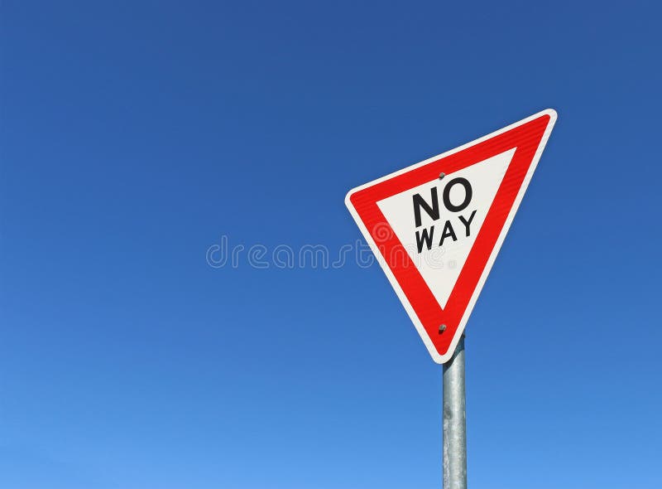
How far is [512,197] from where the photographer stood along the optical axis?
2396 millimetres

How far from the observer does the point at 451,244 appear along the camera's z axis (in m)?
2.45

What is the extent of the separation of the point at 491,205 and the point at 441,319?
0.54m

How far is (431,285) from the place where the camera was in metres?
2.44

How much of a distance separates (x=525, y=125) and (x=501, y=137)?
12cm

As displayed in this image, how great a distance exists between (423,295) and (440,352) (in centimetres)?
29

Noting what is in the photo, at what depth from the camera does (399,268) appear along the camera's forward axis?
8.36ft

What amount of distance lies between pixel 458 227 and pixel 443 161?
35 cm

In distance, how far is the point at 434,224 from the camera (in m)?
2.54

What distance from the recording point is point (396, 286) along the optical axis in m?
2.53

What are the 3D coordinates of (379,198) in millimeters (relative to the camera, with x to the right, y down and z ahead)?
(239, -227, 2777)

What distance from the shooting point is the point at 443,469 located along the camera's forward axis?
6.60 feet

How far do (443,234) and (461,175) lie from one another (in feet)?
0.95

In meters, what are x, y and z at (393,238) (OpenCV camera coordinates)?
(0.29, -0.03, 2.62)

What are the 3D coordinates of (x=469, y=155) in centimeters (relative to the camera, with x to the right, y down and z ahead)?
(63, -41, 256)

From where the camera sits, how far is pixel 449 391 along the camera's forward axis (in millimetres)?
2135

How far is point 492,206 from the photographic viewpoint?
2.42m

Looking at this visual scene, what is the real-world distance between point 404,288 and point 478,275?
34 cm
